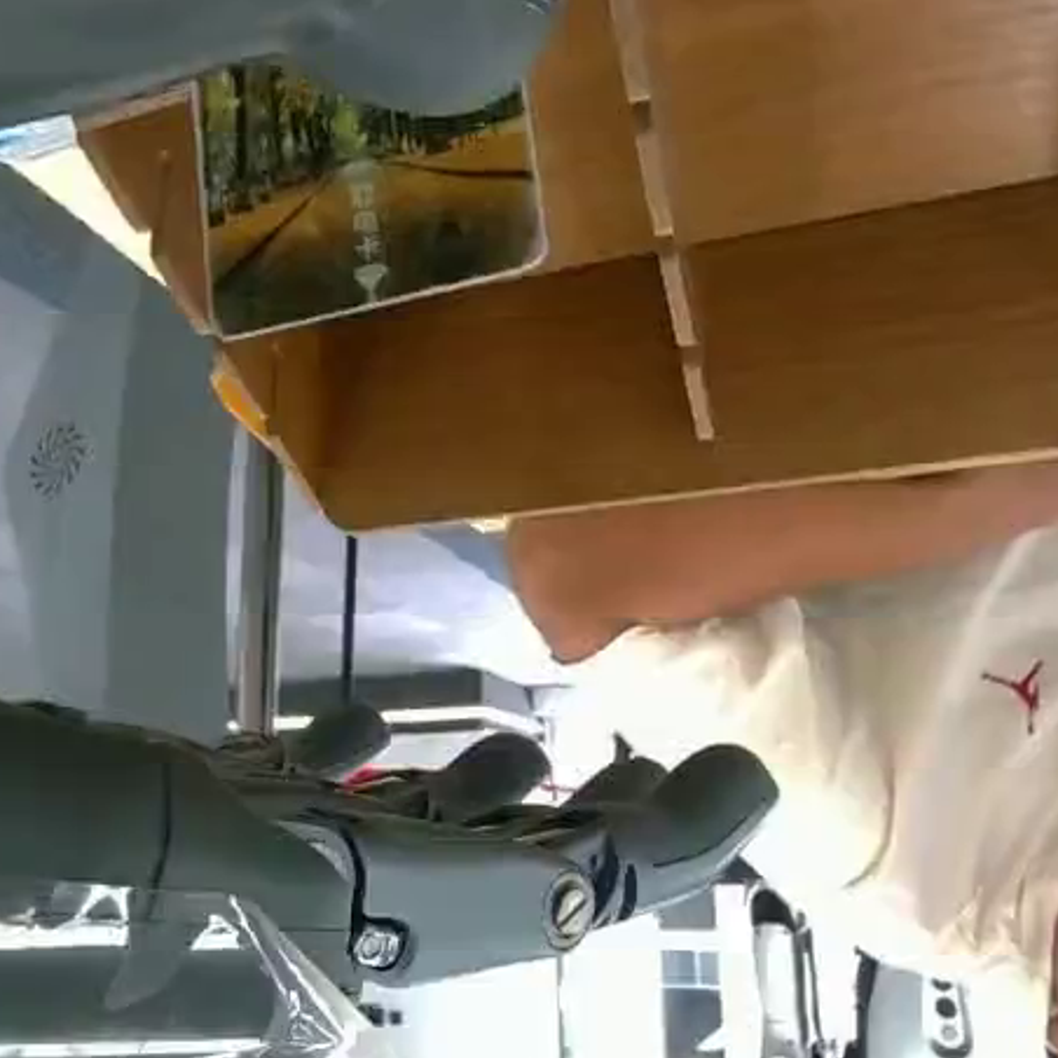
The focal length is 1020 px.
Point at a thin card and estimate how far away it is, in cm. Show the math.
Pixel: (373, 204)
Edges: (205, 204), (533, 168)
Size in pixels = sqrt((533 - 205)^2 + (204 - 168)^2) = 330 px
True size ≈ 5.2 cm
Distance from the camera = focal length * true size / size in pixels = 1020 * 5.2 / 330 = 16.1 cm
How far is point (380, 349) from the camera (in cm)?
27.4
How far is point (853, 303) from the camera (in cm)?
23.8
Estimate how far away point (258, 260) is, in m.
0.159
